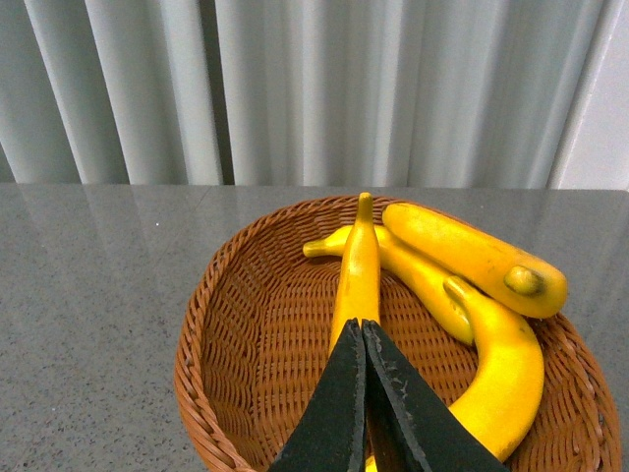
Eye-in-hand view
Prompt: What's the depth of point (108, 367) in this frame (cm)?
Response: 31 cm

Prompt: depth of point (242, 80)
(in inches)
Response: 22 in

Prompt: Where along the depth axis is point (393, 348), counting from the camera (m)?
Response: 0.08 m

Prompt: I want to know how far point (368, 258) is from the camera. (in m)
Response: 0.33 m

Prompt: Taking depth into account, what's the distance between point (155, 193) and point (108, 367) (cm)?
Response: 36 cm

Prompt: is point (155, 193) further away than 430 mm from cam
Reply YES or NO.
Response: YES

